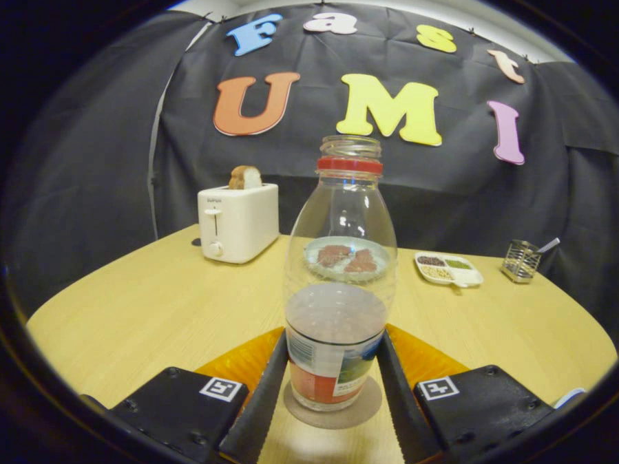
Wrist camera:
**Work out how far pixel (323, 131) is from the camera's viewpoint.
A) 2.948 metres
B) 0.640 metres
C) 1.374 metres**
B) 0.640 metres

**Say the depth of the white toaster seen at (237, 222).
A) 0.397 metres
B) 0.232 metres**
A) 0.397 metres

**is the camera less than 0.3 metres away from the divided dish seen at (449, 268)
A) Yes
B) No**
B) No

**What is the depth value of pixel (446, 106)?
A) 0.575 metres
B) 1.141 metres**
A) 0.575 metres

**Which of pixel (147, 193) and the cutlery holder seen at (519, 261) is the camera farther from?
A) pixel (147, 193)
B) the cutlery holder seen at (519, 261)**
A) pixel (147, 193)

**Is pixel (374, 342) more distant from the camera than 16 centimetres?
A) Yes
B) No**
B) No

